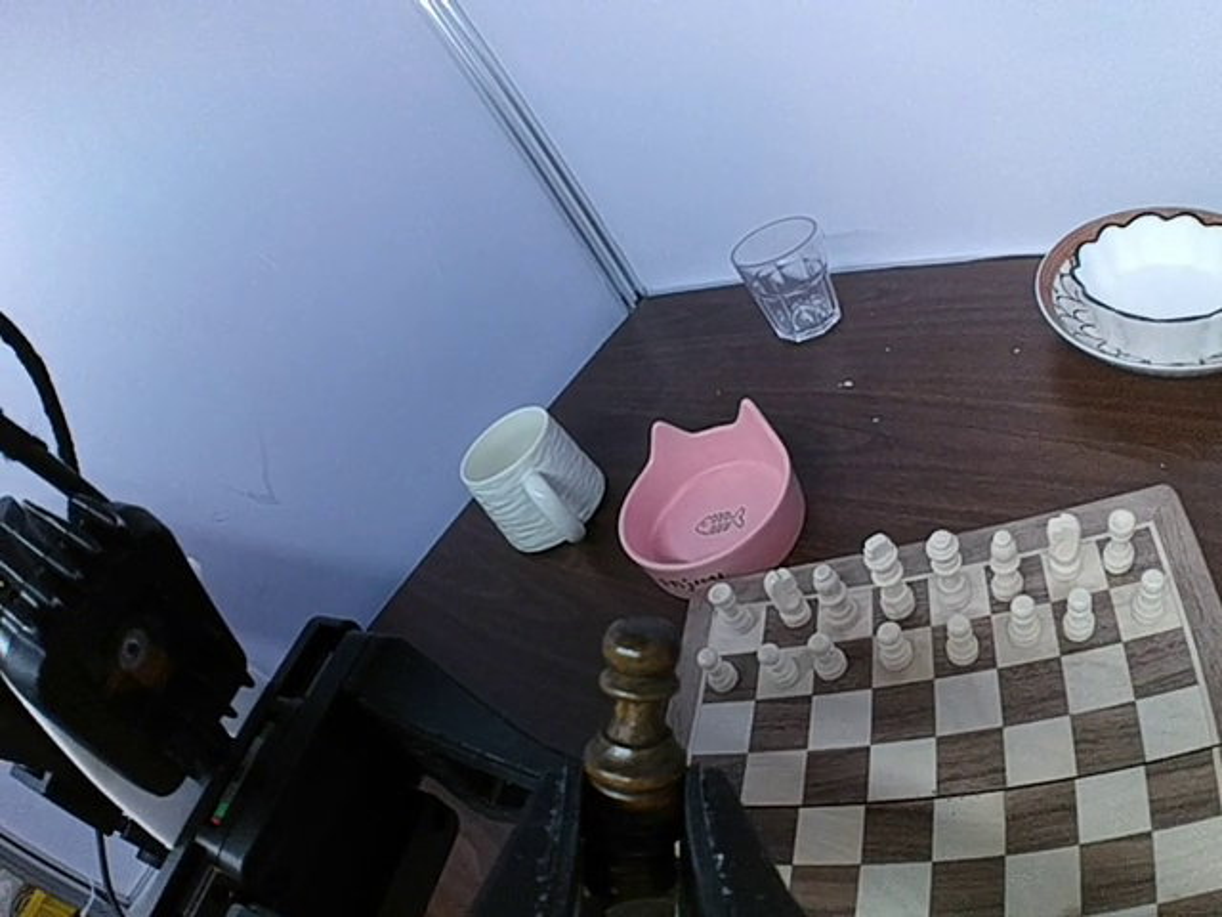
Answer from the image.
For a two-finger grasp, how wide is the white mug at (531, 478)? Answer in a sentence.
I'd estimate 93 mm.
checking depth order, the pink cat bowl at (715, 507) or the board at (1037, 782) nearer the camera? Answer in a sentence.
The board is nearer the lens.
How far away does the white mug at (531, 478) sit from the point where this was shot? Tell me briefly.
485 mm or so.
